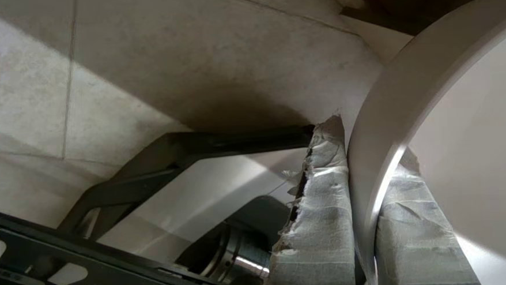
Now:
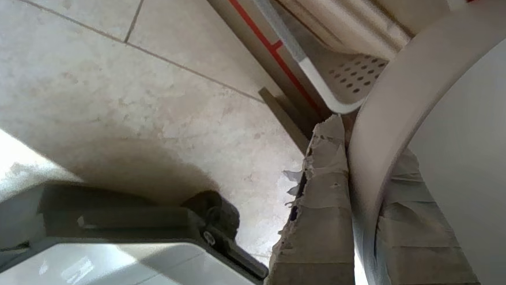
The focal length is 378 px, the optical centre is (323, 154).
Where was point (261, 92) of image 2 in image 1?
[342, 11]
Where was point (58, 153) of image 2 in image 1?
[171, 107]
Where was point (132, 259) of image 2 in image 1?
[262, 167]
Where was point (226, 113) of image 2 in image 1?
[308, 47]
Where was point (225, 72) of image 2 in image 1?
[301, 5]
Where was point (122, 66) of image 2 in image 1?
[212, 13]
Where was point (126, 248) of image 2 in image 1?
[255, 157]
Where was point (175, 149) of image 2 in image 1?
[268, 90]
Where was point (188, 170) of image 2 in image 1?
[282, 110]
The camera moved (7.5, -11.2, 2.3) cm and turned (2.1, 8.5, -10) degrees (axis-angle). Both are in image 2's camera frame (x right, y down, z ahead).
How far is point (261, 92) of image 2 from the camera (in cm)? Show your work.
In image 1: (342, 11)
Lens distortion: small
Corrected for the turn = (342, 11) rotated by (-2.1, -8.5, 10) degrees = (309, 27)
Parallax in y = 27 − 92 = -65 px
Pixels from centre = 27 − 154 = -127 px
Depth = (focal length × move down − pixels from centre × move ahead) ÷ parallax = (378 × (-11.2) − (-127) × 2.3) ÷ (-65) = (-4233.6 − (-292.1)) ÷ (-65) = -3941.5 ÷ (-65) = 60.6 cm
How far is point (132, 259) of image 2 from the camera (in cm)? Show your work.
In image 1: (262, 167)
Lens distortion: small
Corrected for the turn = (262, 167) rotated by (-2.1, -8.5, 10) degrees = (200, 165)
Parallax in y = 165 − 259 = -94 px
Pixels from centre = 165 − 154 = 11 px
Depth = (focal length × move down − pixels from centre × move ahead) ÷ parallax = (378 × (-11.2) − 11 × 2.3) ÷ (-94) = (-4233.6 − 25.3) ÷ (-94) = -4258.9 ÷ (-94) = 45.3 cm
